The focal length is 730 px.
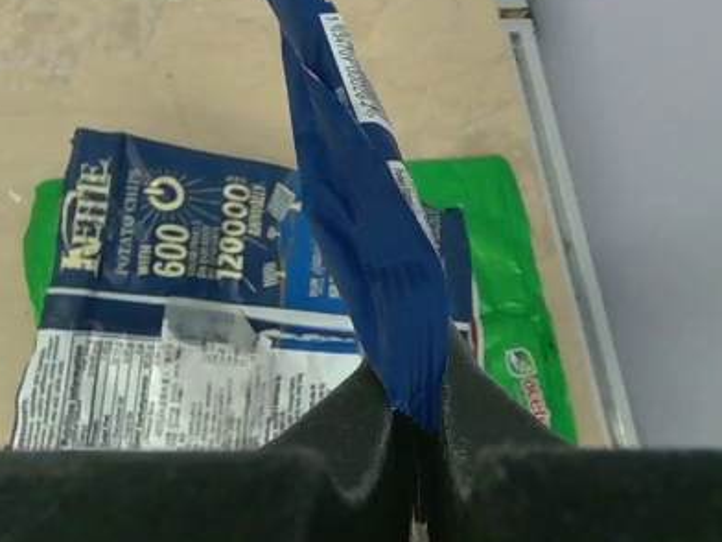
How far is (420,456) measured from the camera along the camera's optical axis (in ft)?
0.278

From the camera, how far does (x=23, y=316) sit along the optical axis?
351 mm

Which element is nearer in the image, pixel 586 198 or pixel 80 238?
pixel 80 238

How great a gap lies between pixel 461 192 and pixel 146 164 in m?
0.177

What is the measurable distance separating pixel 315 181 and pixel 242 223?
0.660 feet

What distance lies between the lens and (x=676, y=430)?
1.347 ft

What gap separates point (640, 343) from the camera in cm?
43.3

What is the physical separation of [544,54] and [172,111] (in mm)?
259

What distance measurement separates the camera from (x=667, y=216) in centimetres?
39.6

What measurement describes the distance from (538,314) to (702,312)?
0.290 feet

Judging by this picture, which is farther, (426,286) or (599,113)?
(599,113)

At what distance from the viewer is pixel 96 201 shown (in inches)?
12.08

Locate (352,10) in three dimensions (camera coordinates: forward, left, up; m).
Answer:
(0.431, 0.005, 0.157)

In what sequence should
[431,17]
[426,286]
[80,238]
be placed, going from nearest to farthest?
1. [426,286]
2. [80,238]
3. [431,17]

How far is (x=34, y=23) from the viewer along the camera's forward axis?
0.386 m

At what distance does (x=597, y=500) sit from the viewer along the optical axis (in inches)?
1.28

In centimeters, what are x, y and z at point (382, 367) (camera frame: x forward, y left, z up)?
(10.9, -0.3, -1.4)

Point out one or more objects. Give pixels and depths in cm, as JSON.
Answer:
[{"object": "green packet", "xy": [509, 279], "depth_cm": 40.3}, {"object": "blue-white packet", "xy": [174, 277], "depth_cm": 31.5}, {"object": "dark blue packet", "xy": [350, 163], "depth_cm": 12.7}]
